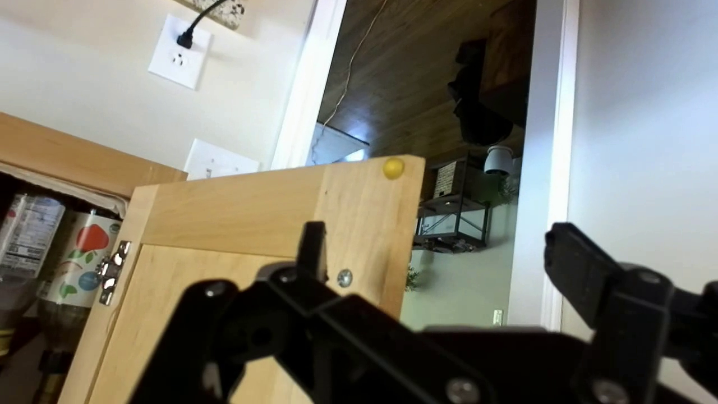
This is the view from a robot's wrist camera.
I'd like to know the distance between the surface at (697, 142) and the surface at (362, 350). 144cm
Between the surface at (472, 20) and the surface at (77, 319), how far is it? 219cm
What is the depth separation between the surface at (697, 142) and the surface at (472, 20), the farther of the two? 98cm
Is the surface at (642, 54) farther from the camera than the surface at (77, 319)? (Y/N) Y
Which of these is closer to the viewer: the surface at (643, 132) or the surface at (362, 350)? the surface at (362, 350)
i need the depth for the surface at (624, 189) 128cm
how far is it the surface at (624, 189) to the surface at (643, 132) 19cm
